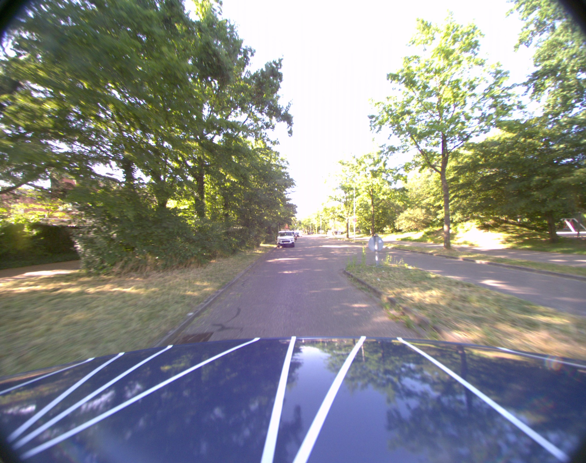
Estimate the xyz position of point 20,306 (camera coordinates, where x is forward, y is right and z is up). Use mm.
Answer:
(4333, -5761, -1539)

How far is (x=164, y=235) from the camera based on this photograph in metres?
6.93

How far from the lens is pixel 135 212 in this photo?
611 cm

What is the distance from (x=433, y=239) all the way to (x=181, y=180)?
2429 cm

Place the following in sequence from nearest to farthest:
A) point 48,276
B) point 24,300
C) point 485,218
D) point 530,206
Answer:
1. point 24,300
2. point 48,276
3. point 530,206
4. point 485,218

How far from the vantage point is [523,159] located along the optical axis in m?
14.0

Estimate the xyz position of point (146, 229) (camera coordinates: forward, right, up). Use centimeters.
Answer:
(660, -474, 14)

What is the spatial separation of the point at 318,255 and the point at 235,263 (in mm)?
5705

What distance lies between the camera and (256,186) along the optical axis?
14384 mm

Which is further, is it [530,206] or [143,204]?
[530,206]

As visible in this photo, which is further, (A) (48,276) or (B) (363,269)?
(A) (48,276)

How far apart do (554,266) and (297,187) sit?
1895 cm

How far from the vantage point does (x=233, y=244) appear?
1224 centimetres

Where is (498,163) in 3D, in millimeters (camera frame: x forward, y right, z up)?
(12945, 12864, 4427)

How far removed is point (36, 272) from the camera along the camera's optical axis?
353 inches

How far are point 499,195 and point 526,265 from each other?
8175 millimetres

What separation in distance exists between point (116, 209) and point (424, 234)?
96.6 feet

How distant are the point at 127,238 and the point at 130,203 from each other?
3.52ft

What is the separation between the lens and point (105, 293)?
523cm

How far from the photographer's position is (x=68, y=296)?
16.7ft

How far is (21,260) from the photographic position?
33.4 feet

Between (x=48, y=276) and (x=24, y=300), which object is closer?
(x=24, y=300)

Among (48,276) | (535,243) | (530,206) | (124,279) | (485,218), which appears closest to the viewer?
(124,279)
